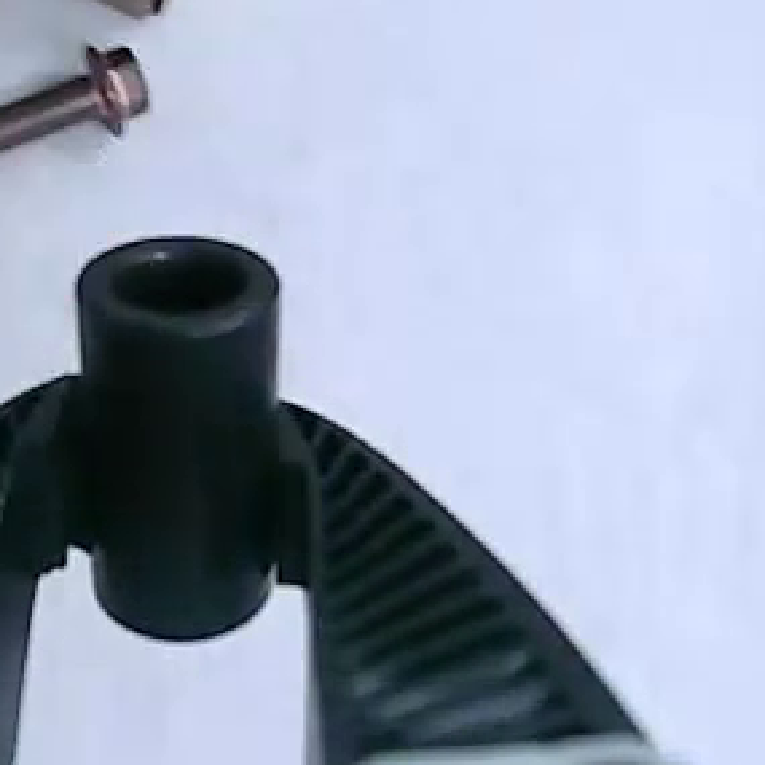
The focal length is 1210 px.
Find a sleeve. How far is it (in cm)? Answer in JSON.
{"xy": [178, 336], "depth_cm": 11.5}
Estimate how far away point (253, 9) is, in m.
0.28
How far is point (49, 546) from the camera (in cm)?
12.3
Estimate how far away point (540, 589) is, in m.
0.25
